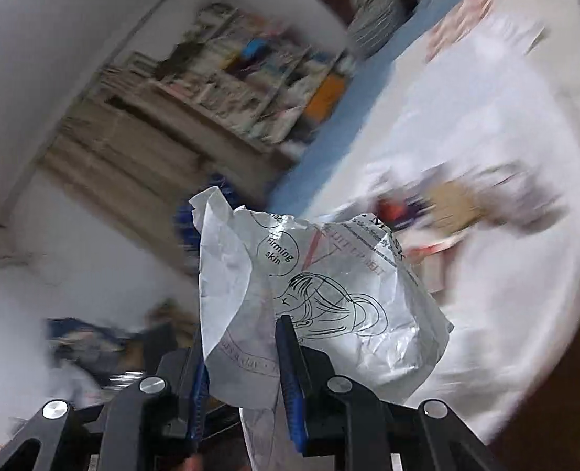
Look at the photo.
Input: depth from camera for point (424,399)
Answer in m. Round it.
Output: 0.2 m
Input: How far back from the lens is point (341,90)? Answer in m. Round it.
Output: 2.5 m
Input: From where this photo was taken, how far away is point (260,152)? Answer in m. Round it.
Output: 2.7 m
Input: depth from camera for point (206,49)
Answer in m. Round it.
Output: 2.5 m
Input: Which is nearer to the camera, would you say: point (412,370) or point (44,335)?
Output: point (412,370)
Input: Report the point-to-point distance between point (341,90) and point (206,49). Answer in m. Round it.
Output: 1.3 m
